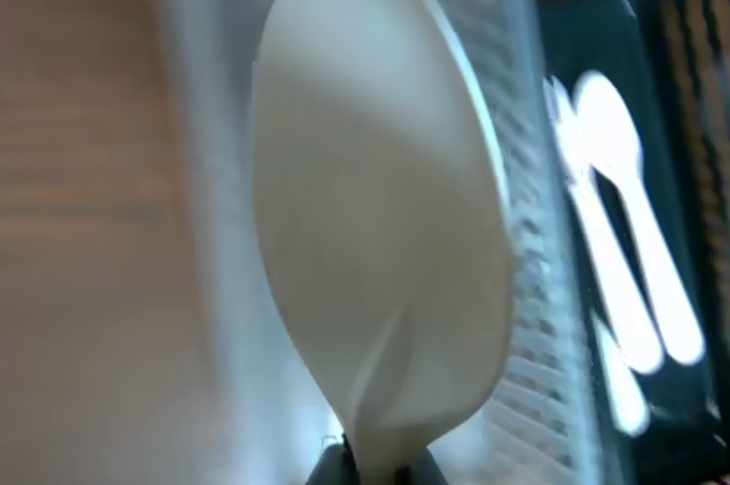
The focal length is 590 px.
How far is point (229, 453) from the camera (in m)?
0.285
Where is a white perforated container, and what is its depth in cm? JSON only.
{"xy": [520, 466], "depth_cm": 28.9}
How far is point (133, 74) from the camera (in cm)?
27.2
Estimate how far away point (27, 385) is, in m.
0.267
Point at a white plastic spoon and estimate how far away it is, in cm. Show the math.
Pixel: (605, 115)
Endpoints: (589, 72), (682, 363)
Span in pixels = √((682 - 589)² + (363 - 72)²) = 305 px
Real span ≈ 16.7 cm
Distance from the camera = focal length · real span / span in pixels = 590 · 16.7 / 305 = 32.3 cm
